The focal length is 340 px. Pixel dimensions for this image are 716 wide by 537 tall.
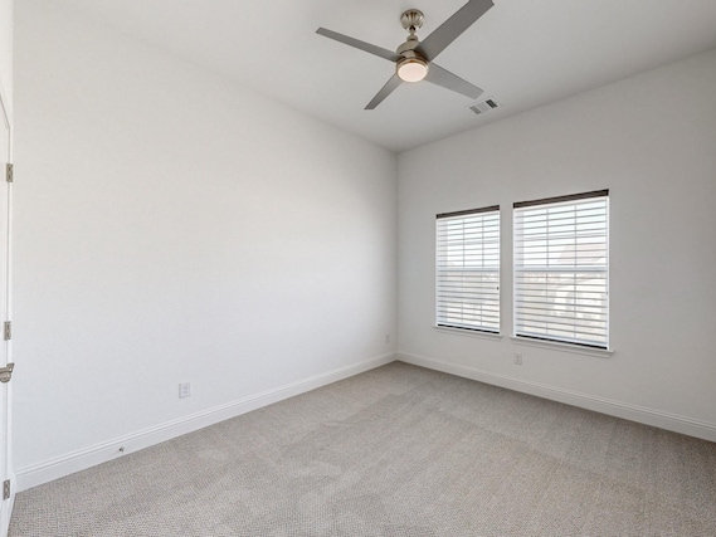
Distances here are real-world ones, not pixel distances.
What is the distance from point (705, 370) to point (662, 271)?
32.1 inches

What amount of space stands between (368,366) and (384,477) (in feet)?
7.26

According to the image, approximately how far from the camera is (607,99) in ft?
9.86

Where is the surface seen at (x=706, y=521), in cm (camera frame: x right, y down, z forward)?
(185, 134, 173)

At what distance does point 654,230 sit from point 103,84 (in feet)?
14.4

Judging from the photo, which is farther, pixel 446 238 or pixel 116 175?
pixel 446 238

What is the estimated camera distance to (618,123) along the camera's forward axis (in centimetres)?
294

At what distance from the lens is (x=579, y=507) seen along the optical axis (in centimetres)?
186

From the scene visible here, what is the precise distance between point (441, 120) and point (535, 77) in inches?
41.9

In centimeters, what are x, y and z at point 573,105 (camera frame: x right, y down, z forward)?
(209, -159, 321)

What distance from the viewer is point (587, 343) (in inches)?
124

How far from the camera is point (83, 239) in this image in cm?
235

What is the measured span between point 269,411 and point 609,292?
10.9ft

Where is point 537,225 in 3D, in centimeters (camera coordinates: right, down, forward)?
(189, -45, 349)

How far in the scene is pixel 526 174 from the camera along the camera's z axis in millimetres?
3525

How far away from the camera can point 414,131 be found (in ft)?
13.5

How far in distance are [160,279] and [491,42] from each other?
3.10m

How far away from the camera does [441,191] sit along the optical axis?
4318 millimetres

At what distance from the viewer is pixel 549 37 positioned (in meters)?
2.43

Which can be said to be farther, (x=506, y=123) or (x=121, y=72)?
(x=506, y=123)

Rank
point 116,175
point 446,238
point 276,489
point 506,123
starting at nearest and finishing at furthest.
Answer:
point 276,489, point 116,175, point 506,123, point 446,238

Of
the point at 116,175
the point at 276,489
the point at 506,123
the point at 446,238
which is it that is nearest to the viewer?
the point at 276,489

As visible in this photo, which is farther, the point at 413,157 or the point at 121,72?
the point at 413,157
